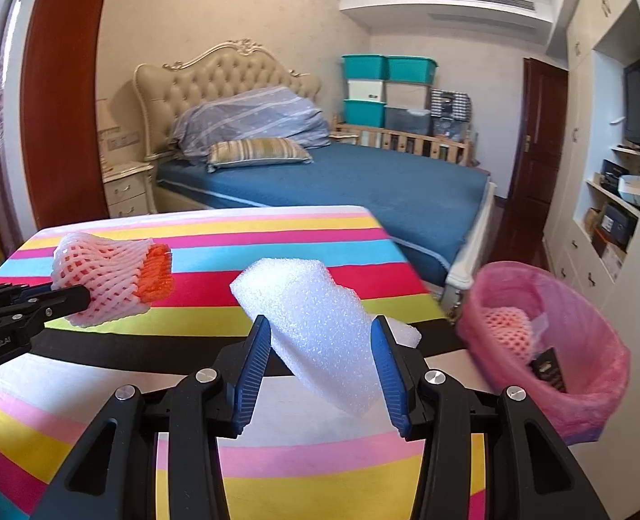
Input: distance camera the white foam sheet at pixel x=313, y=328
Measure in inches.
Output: 4.9
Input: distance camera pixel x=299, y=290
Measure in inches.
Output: 4.9
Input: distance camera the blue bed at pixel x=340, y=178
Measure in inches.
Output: 48.7
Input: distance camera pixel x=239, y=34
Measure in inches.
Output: 73.2
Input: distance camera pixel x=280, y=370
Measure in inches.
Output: 8.4
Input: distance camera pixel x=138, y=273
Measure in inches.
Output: 6.7
